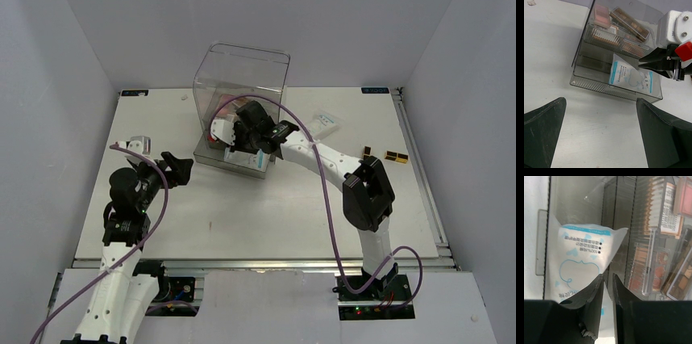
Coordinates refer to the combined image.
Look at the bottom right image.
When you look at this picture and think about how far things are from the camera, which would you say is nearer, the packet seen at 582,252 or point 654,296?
the packet seen at 582,252

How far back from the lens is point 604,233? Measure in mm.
166 millimetres

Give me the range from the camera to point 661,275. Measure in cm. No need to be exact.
20 centimetres

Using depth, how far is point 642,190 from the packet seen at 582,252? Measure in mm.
107 millimetres

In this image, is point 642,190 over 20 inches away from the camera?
no

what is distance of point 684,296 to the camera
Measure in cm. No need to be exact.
22 centimetres

